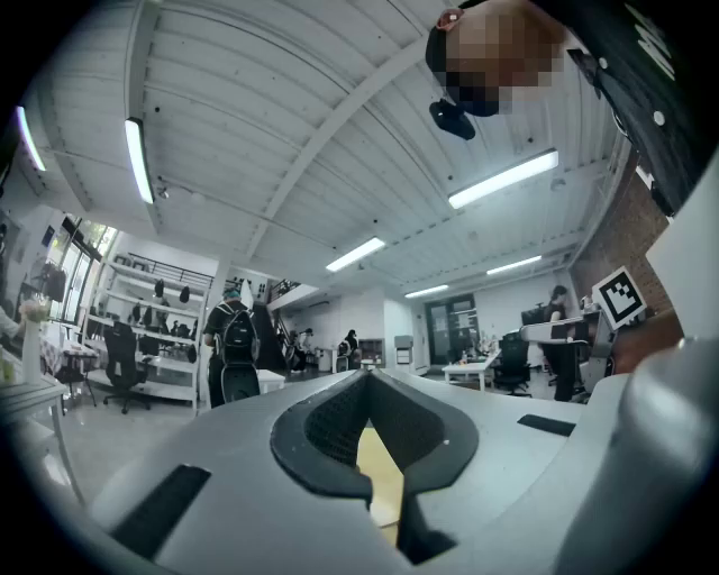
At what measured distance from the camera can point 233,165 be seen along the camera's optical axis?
53.47 inches

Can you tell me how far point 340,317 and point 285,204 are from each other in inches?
152.15

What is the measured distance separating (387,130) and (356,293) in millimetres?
4319

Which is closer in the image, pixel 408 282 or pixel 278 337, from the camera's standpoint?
pixel 408 282

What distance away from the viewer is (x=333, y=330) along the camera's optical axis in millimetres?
5316

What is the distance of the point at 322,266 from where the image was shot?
3822 mm

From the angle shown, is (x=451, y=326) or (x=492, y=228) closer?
(x=492, y=228)

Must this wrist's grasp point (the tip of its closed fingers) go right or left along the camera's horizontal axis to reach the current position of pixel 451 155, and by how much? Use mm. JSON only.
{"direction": "right", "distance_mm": 886}

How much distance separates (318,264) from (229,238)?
1859 mm

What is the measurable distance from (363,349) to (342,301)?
1.736m

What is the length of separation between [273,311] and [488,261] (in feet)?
23.751

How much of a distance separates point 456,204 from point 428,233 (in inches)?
41.23

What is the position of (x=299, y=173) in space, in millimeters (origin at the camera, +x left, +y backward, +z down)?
(661, -1459, -1141)

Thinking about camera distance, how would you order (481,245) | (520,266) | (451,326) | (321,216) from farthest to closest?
(451,326) > (520,266) > (481,245) > (321,216)

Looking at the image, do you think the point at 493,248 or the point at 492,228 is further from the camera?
the point at 493,248

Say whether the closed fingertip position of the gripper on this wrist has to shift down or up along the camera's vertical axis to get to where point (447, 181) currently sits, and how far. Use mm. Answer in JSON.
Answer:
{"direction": "up", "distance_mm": 1317}

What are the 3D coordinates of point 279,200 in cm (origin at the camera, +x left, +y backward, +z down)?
(101.4, -175.4, -102.3)

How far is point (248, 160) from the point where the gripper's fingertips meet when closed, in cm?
224.5

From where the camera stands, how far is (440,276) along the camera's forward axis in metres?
4.431

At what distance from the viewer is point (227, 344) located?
108.4 cm

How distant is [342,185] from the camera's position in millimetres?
1828

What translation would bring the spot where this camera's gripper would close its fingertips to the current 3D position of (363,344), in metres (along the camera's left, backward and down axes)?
(0.062, -4.405, 1.508)

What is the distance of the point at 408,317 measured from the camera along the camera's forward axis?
5.217m

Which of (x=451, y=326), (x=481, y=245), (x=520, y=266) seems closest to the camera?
(x=481, y=245)

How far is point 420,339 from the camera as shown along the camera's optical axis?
5477 millimetres

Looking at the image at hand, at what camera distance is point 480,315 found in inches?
188.04

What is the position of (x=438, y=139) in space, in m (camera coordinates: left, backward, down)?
(-0.707, -1.264, -1.428)
